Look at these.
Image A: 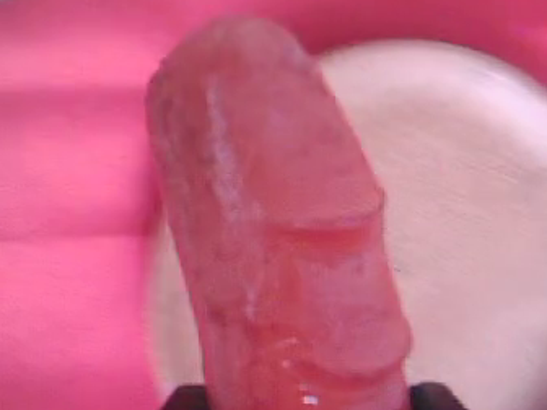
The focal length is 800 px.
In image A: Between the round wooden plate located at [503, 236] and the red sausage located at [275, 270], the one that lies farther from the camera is the round wooden plate.
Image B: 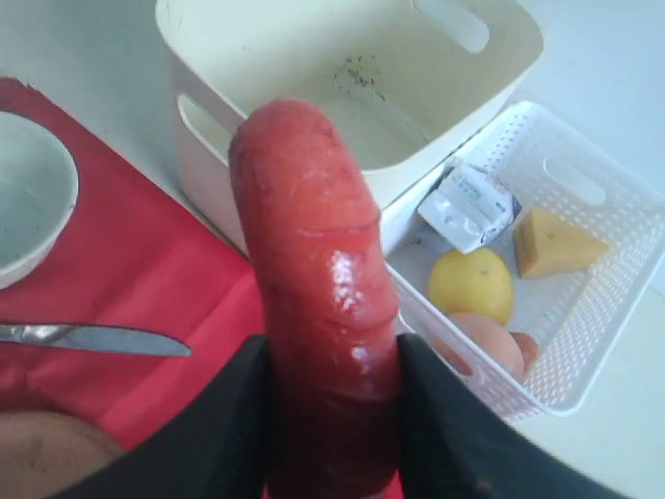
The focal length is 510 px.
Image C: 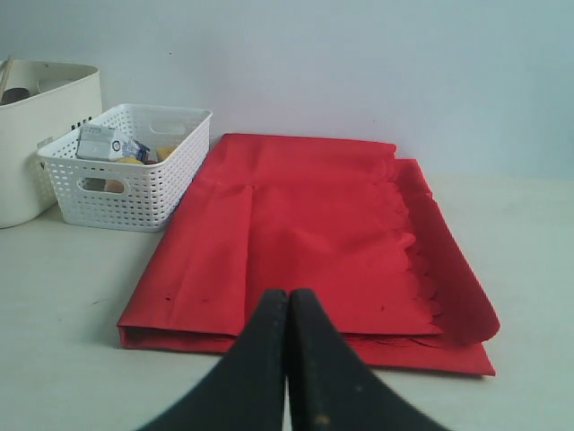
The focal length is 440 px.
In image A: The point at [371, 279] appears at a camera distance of 101mm.
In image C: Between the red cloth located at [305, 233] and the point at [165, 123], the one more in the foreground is the red cloth located at [305, 233].
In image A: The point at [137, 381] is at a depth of 227mm.
